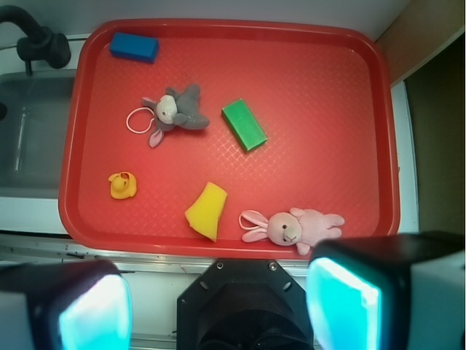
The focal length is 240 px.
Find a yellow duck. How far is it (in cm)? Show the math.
Position in the image: (124, 187)
Edges: (121, 172), (125, 198)
Apparent span = √((125 - 121)² + (198 - 172)²) = 26 px
True span ≈ 3.1 cm
Distance from the camera = focal length × true span / apparent span = 240 × 3.1 / 26 = 28.6 cm
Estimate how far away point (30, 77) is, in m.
0.307
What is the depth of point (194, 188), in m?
0.287
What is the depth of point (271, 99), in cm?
30.0
